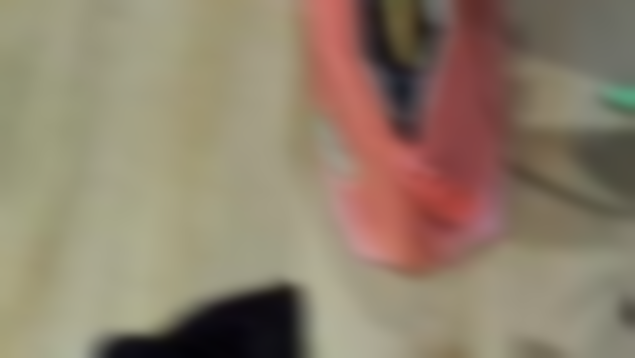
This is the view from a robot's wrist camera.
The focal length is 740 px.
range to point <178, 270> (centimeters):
39
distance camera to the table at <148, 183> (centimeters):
41
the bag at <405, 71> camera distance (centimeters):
38
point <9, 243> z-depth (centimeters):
40
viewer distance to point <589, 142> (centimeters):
39
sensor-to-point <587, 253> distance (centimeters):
37
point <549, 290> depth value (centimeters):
37
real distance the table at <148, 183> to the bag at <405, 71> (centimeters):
15
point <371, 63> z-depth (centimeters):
31
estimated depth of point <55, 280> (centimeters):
39
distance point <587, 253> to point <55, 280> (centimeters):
28
